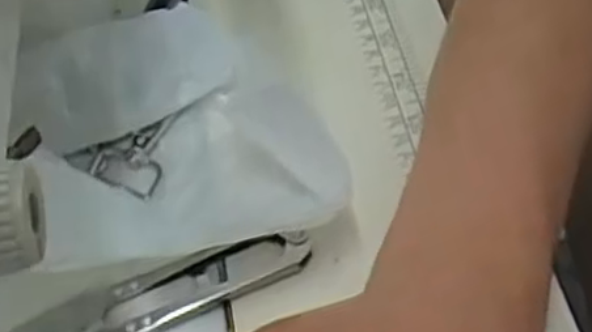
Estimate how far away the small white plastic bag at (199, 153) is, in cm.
36.4
